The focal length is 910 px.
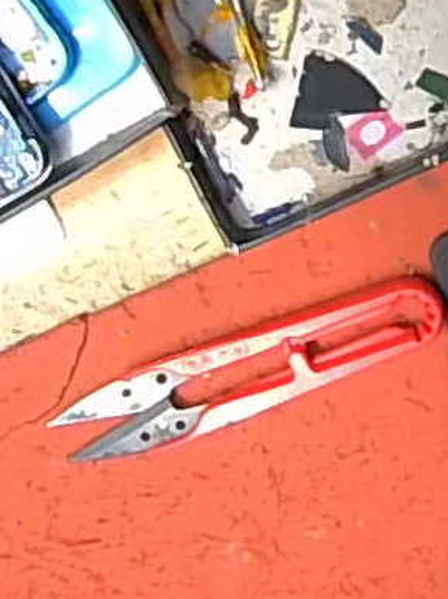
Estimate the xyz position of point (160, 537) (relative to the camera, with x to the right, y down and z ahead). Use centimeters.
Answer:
(-1.7, 6.4, 25.7)

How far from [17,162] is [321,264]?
0.081m

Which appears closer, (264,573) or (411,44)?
(411,44)

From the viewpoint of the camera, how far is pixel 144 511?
25.6cm

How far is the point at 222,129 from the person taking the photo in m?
0.233

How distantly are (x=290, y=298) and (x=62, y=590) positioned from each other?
0.103 m

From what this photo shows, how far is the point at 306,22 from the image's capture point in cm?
22.5

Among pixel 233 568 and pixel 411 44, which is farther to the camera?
pixel 233 568

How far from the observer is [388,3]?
0.728 feet

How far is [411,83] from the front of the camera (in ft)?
0.740

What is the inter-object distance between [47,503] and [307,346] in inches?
3.31

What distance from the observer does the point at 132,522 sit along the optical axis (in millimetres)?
257

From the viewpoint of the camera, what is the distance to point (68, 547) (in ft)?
0.857

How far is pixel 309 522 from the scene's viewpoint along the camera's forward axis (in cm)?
25.1

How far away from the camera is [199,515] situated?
0.254 m

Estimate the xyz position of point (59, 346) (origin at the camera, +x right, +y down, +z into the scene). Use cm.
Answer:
(-4.3, 1.2, 25.2)

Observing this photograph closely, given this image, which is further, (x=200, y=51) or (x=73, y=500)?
(x=73, y=500)

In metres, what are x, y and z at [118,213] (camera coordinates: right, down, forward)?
(-0.028, -0.023, 0.246)

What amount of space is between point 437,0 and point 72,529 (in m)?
0.171

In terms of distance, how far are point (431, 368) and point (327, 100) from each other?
0.075m
